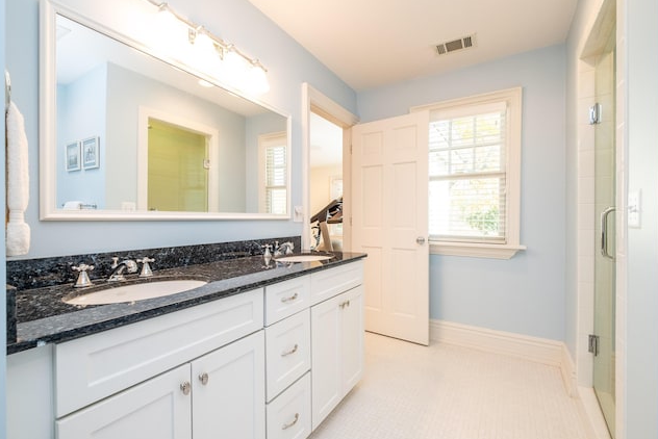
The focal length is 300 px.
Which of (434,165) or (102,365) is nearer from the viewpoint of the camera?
(102,365)

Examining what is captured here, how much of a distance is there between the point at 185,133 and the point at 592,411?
2.62m

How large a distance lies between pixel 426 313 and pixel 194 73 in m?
2.51

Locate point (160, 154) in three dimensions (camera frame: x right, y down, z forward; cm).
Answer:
(-79, -31, 141)

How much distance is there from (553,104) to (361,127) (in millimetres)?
1592

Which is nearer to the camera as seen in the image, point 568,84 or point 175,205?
point 175,205

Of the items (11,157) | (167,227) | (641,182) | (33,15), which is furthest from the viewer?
(167,227)

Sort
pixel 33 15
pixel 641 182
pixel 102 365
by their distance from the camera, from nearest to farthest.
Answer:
1. pixel 102 365
2. pixel 641 182
3. pixel 33 15

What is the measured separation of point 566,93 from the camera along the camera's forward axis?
2.29 meters

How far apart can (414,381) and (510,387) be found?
0.64 meters

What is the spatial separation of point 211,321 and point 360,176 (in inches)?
92.3

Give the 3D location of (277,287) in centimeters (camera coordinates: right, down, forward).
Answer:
(-22, 29, 126)

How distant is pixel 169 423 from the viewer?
33.7 inches

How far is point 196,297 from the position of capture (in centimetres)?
90

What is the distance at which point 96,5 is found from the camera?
1.18 meters

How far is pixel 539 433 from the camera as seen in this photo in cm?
160

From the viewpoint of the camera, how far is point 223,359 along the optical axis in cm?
101

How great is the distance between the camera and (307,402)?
1449mm

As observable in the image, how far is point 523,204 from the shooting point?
2497 millimetres

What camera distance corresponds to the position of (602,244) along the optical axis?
1457mm

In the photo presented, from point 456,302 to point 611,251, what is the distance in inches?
56.2

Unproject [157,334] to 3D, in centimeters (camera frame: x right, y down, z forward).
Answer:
(-47, 32, 82)
